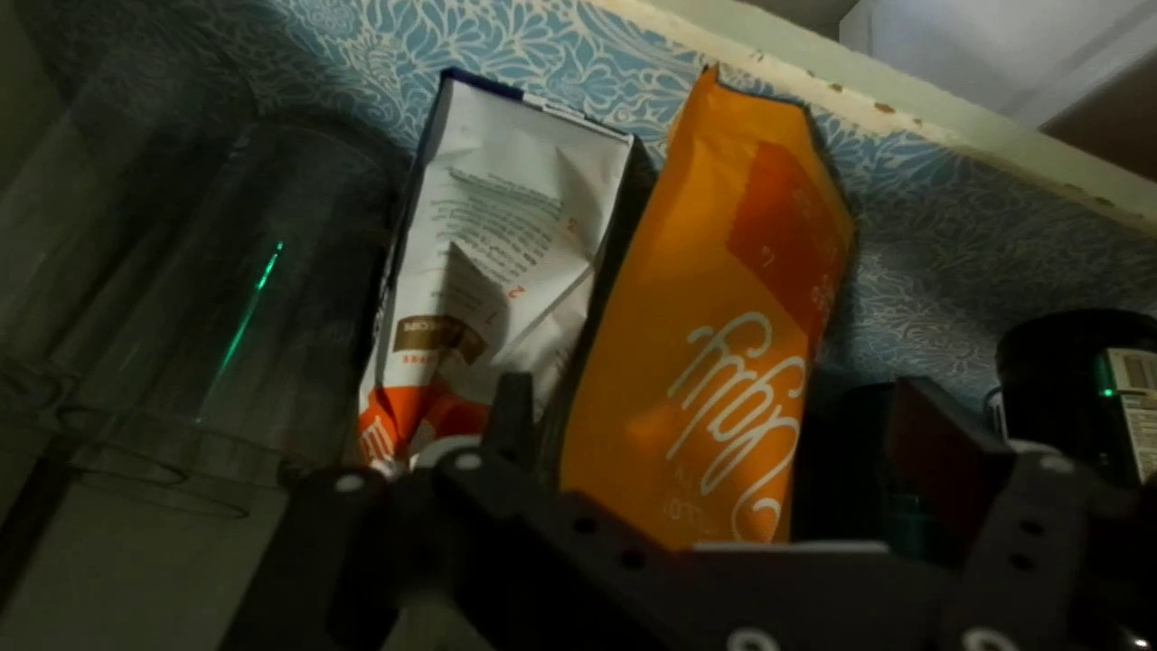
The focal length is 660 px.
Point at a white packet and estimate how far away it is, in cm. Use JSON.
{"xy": [506, 227], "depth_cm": 20.3}
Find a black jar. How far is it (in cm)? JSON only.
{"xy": [1054, 389], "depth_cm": 28.9}
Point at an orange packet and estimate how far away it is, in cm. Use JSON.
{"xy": [723, 298], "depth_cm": 21.8}
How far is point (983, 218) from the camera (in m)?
0.251
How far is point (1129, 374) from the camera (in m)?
0.272
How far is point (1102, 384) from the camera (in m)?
0.275
